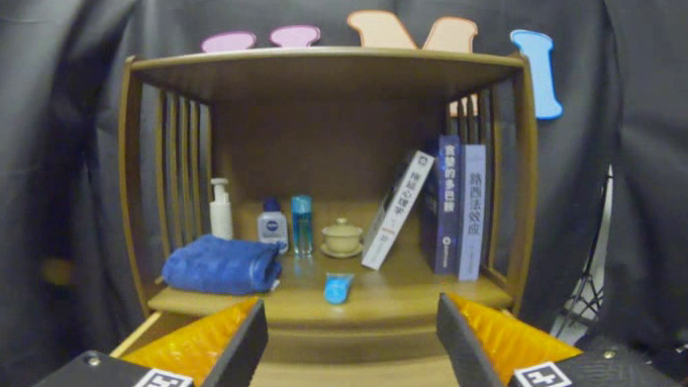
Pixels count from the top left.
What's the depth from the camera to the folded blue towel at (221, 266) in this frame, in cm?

Roughly 45.4 cm

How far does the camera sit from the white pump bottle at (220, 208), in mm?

Roughly 621 mm

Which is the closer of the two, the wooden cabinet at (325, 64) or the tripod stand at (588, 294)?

The wooden cabinet

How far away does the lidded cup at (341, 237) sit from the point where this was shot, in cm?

Roughly 63.3 cm

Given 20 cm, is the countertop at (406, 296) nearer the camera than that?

No

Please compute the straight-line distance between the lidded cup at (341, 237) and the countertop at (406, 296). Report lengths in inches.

Roughly 8.1 in

